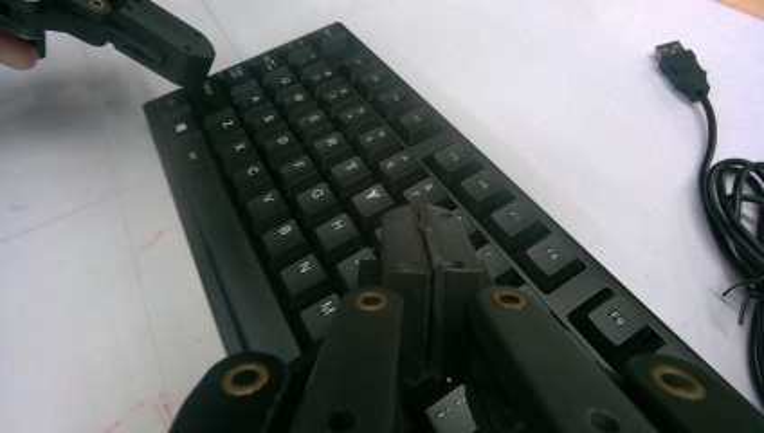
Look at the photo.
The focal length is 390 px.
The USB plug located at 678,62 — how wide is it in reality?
1.7 centimetres
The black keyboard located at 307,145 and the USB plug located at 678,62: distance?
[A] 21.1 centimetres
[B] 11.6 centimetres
A
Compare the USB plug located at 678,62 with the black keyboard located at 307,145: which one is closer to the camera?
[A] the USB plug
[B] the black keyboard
B
